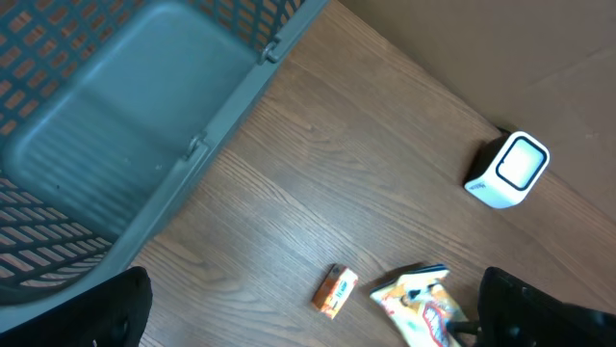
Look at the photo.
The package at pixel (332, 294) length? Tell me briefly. I'd put the package at pixel (332, 294) at 7 centimeters.
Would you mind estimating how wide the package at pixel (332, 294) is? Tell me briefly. 4 centimeters or so.
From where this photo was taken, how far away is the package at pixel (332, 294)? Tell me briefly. Close to 47 centimeters.
